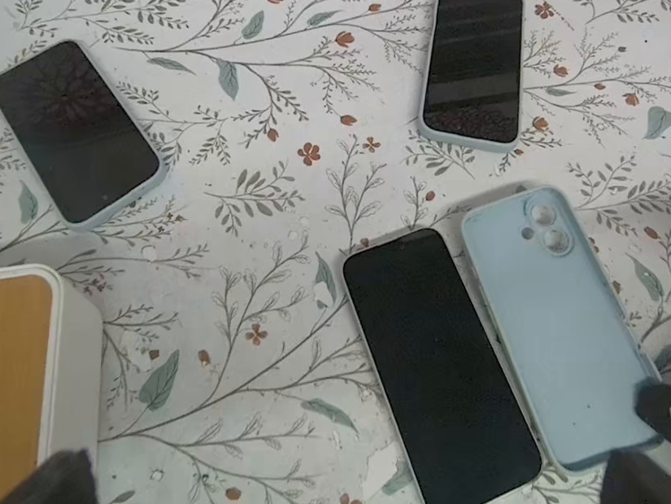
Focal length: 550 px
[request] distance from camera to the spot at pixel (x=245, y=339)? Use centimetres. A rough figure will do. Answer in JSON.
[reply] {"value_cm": 34}
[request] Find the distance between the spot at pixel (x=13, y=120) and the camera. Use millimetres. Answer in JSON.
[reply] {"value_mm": 387}
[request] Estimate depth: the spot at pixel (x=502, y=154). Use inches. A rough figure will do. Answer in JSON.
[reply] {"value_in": 15}
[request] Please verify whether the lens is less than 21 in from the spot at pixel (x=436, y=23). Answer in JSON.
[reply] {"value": true}
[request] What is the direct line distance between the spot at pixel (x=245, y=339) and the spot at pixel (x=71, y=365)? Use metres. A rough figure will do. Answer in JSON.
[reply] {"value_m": 0.09}
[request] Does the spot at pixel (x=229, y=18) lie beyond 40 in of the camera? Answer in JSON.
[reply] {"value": false}
